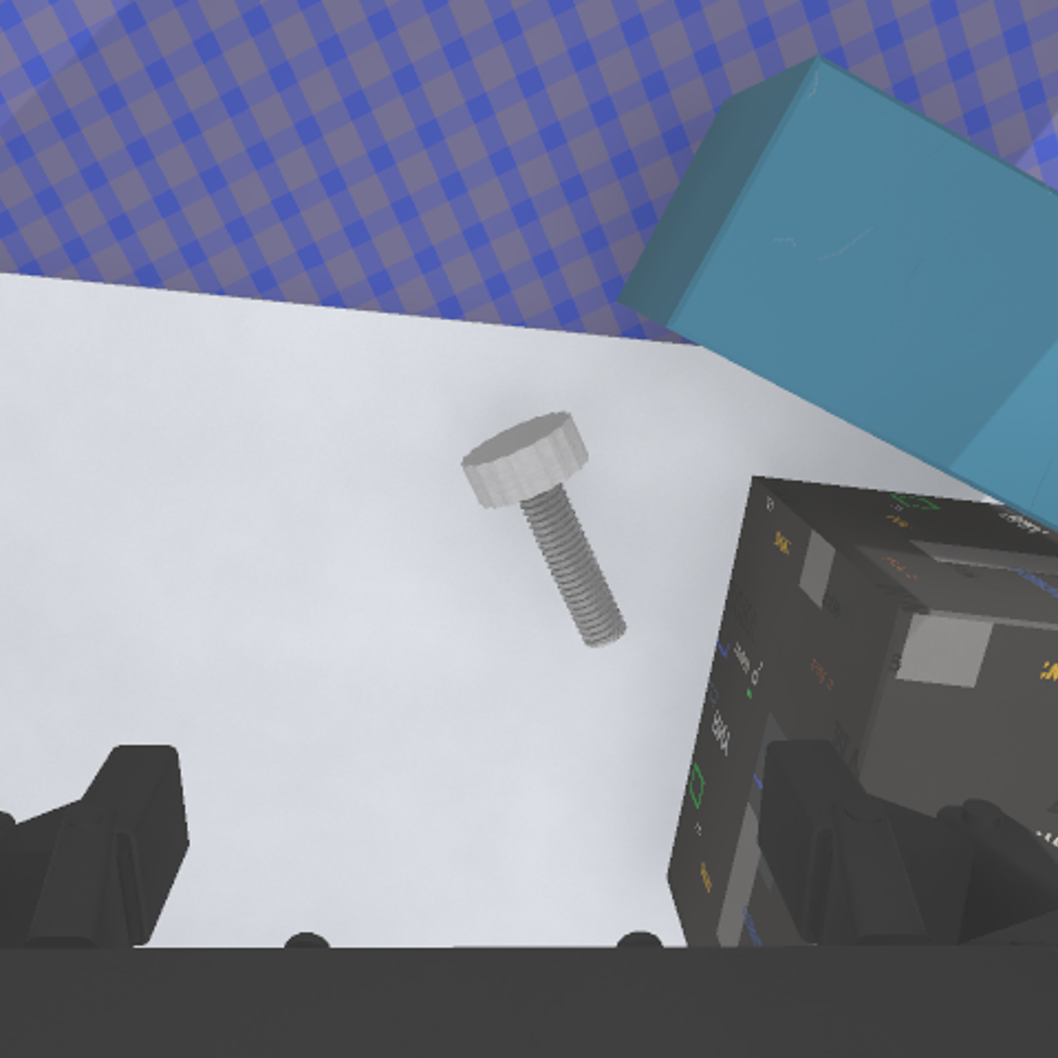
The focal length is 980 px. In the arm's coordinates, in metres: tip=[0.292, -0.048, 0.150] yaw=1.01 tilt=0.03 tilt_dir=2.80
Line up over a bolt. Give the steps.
Bolt: pixel (532, 474)
Spot straight below the gripper: (470, 553)
Offset right in the image: about 0.014 m
Offset up in the image: about 0.029 m
Image right, in the arm's axes = (cos(yaw), sin(yaw)) = (cos(1.01), sin(1.01)) = (0.532, 0.847)
Image up, in the arm's axes = (-sin(yaw), cos(yaw)) = (-0.847, 0.532)
Move = offset right * image right + offset up * image up = 0.014 * (0.532, 0.847) + 0.029 * (-0.847, 0.532) = (-0.017, 0.027) m
New position = tip + move = (0.292, -0.048) + (-0.017, 0.027) = (0.275, -0.021) m
Length of the move = sqrt((-0.017)^2 + 0.027^2) = 0.032 m
Already lined up (within 0.02 m)? 0.032 >= 0.02, so no
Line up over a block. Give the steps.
Block: pixel (918, 298)
Spot straight below the gripper: (470, 553)
Offset right in the image: about 0.080 m
Offset up in the image: about 0.069 m
Image right, in the arm's axes = (cos(yaw), sin(yaw)) = (cos(1.01), sin(1.01)) = (0.532, 0.847)
Image up, in the arm's axes = (-sin(yaw), cos(yaw)) = (-0.847, 0.532)
Move = offset right * image right + offset up * image up = 0.080 * (0.532, 0.847) + 0.069 * (-0.847, 0.532) = (-0.016, 0.104) m
New position = tip + move = (0.292, -0.048) + (-0.016, 0.104) = (0.276, 0.056) m
Length of the move = sqrt((-0.016)^2 + 0.104^2) = 0.105 m
Already lined up (within 0.02 m)? 0.105 >= 0.02, so no
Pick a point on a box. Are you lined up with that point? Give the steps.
Box: pixel (920, 691)
Spot straight below the gripper: (470, 553)
Offset right in the image: about 0.077 m
Offset up in the image: about 0.006 m (measured in the arm's xy plane; from this camera angle, the point appears below the landing spot)
Image right, in the arm's axes = (cos(yaw), sin(yaw)) = (cos(1.01), sin(1.01)) = (0.532, 0.847)
Image up, in the arm's axes = (-sin(yaw), cos(yaw)) = (-0.847, 0.532)
Move = offset right * image right + offset up * image up = 0.077 * (0.532, 0.847) + 0.006 * (-0.847, 0.532) = (0.036, 0.068) m
New position = tip + move = (0.292, -0.048) + (0.036, 0.068) = (0.328, 0.020) m
Length of the move = sqrt(0.036^2 + 0.068^2) = 0.077 m
Lined up (within 0.02 m)? 0.077 >= 0.02, so no
